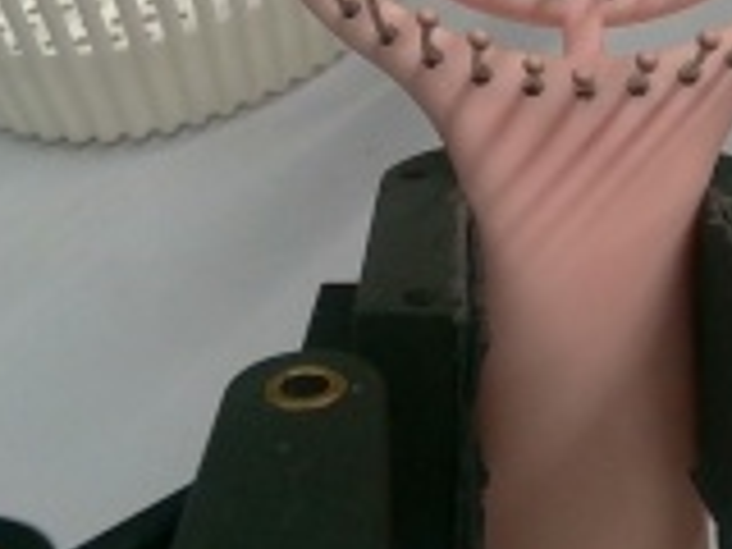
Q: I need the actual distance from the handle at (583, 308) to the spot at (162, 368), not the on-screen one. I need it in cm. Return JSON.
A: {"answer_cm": 14.0}
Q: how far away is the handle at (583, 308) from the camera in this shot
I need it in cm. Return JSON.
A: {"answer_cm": 8.6}
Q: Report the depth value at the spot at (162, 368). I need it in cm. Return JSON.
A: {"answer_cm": 21.2}
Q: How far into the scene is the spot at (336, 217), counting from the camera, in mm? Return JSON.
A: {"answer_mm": 233}
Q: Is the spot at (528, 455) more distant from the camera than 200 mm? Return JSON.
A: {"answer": false}
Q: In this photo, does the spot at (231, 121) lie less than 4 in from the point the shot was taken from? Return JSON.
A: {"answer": false}
